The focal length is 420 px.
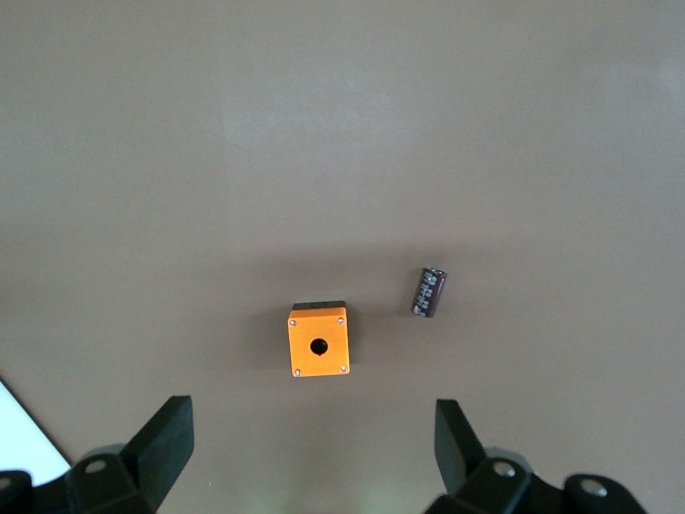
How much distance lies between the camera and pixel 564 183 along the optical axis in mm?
541

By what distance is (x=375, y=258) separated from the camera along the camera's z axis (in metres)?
0.556

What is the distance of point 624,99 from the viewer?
520mm

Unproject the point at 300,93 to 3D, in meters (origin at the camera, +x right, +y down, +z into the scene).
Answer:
(-0.056, -0.205, 0.512)

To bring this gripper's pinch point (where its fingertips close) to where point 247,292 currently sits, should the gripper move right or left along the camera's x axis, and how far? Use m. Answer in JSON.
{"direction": "left", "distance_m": 0.121}

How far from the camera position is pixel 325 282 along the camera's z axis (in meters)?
0.562

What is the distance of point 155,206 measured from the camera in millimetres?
537

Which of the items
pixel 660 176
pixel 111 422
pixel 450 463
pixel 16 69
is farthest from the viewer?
pixel 111 422

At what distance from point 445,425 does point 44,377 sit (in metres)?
0.654

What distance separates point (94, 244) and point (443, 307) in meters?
0.477

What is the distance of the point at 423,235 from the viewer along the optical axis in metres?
0.551

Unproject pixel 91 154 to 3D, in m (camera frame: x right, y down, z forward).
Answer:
(-0.323, -0.132, 0.522)

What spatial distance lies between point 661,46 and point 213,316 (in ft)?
2.197

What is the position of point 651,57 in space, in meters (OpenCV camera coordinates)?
(0.381, -0.251, 0.511)

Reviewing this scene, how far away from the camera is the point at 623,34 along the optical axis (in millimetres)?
505

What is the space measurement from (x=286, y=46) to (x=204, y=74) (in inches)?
4.16

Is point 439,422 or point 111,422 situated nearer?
point 439,422

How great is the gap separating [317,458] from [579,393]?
39.8cm

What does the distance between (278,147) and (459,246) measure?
0.270 metres

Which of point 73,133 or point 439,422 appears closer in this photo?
point 439,422

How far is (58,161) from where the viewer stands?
0.523 m

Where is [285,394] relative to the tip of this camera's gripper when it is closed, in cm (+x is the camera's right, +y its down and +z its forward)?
(-7.5, 13.6, 43.0)

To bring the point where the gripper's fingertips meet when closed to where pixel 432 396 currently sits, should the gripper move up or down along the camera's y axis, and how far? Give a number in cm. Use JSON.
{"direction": "down", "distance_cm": 14.0}

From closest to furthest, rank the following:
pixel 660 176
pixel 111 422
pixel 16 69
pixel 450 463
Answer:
pixel 450 463, pixel 16 69, pixel 660 176, pixel 111 422

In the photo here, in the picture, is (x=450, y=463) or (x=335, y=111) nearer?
(x=450, y=463)

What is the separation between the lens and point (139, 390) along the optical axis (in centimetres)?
58.9

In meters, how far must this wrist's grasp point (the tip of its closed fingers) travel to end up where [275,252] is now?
0.403
